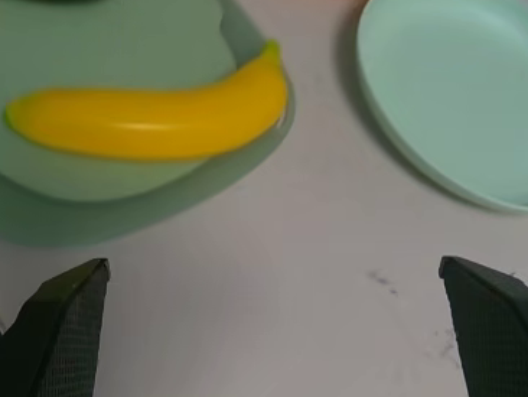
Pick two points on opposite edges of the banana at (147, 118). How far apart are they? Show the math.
Actual size ≈ 13.9 cm
Endpoints: (37, 142), (287, 88)
Size in pixels = √((287 − 37)² + (142 − 88)²) = 256 px
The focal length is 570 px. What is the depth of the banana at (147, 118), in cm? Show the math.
Depth = focal length × actual size ÷ size in pixels = 570 × 13.9 ÷ 256 = 30.9 cm
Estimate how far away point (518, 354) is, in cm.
9.3
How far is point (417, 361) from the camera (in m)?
0.296
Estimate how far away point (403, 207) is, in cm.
33.3
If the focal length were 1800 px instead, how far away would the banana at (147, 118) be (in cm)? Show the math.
Depth = focal length × actual size ÷ size in pixels = 1800 × 13.9 ÷ 256 = 97.7 cm
